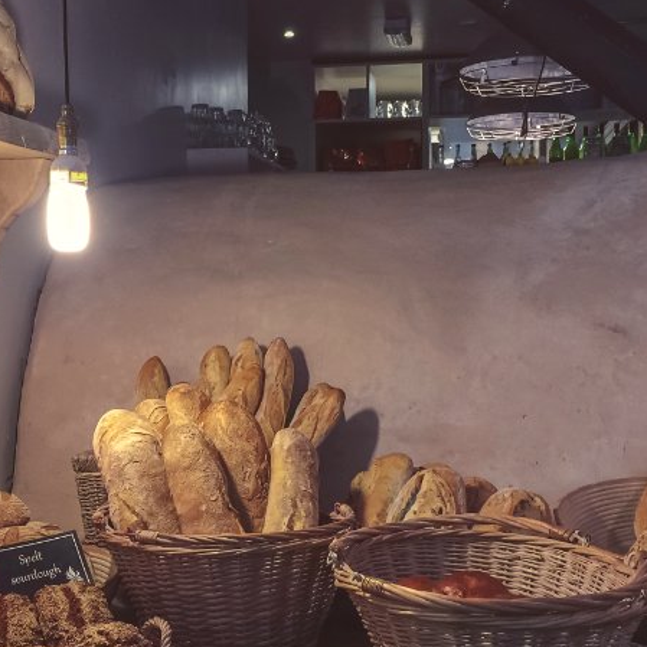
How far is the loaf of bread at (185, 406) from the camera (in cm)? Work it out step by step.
Opposite edges: (164, 401), (211, 401)
True size ≈ 9.0 cm
Size in pixels = 211 - 164 = 47 px
Focal length ≈ 1150 px
Depth = focal length * true size / size in pixels = 1150 * 9.0 / 47 = 220.2 cm
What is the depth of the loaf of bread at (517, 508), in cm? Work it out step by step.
Opposite edges: (480, 507), (555, 518)
True size ≈ 13.3 cm
Size in pixels = sqrt((555 - 480)^2 + (518 - 507)^2) = 76 px
Depth = focal length * true size / size in pixels = 1150 * 13.3 / 76 = 201.2 cm
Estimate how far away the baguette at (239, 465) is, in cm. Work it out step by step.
Opposite edges: (210, 404), (261, 526)
True size ≈ 23.4 cm
Size in pixels = sqrt((261 - 210)^2 + (526 - 404)^2) = 132 px
Depth = focal length * true size / size in pixels = 1150 * 23.4 / 132 = 203.9 cm
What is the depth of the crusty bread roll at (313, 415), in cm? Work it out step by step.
Opposite edges: (342, 389), (310, 443)
True size ≈ 12.5 cm
Size in pixels = sqrt((342 - 310)^2 + (443 - 389)^2) = 63 px
Depth = focal length * true size / size in pixels = 1150 * 12.5 / 63 = 228.2 cm
